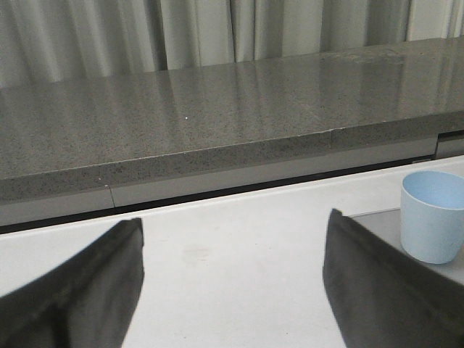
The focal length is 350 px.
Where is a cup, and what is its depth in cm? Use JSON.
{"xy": [432, 195], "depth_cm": 40.5}
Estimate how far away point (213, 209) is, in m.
0.58
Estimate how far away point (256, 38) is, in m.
1.15
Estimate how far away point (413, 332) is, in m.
0.07
